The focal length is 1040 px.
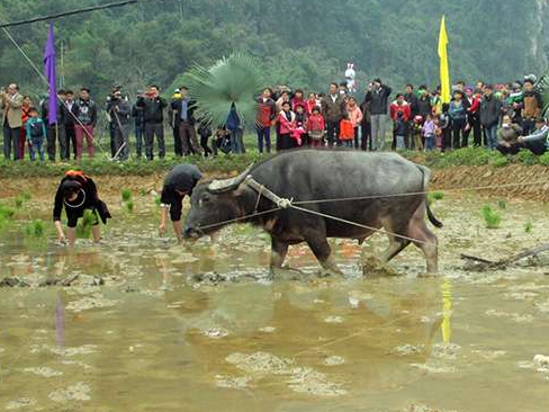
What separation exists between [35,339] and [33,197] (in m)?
13.1

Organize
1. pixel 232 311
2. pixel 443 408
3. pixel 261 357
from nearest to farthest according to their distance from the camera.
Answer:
pixel 443 408
pixel 261 357
pixel 232 311

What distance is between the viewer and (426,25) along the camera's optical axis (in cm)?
6934

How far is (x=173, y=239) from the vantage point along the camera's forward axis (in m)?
13.4

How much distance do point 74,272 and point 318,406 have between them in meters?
5.43

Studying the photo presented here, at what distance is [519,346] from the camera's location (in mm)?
6770

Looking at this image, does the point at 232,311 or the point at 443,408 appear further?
the point at 232,311

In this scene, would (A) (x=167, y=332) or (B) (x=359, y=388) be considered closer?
(B) (x=359, y=388)

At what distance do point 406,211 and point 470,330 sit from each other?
110 inches

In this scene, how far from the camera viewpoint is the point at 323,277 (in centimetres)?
974

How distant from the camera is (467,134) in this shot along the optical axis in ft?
71.5

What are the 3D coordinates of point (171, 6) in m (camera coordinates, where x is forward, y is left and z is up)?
(54.48, 5.36, 10.43)

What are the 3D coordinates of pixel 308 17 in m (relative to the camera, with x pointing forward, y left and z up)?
(62.58, -2.07, 11.41)

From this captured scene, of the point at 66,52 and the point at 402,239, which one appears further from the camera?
the point at 66,52

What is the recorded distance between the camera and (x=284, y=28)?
199 feet

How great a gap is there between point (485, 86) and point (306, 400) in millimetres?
16091

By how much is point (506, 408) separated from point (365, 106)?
1742 centimetres

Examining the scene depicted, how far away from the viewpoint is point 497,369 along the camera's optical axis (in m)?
6.23

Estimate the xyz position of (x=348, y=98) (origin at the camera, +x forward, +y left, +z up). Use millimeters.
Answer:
(22201, -1581, 2309)

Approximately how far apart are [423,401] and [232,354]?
5.33ft

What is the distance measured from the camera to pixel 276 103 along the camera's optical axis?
21779mm

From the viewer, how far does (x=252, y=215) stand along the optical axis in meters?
10.1

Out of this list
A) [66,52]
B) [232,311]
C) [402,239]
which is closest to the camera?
[232,311]
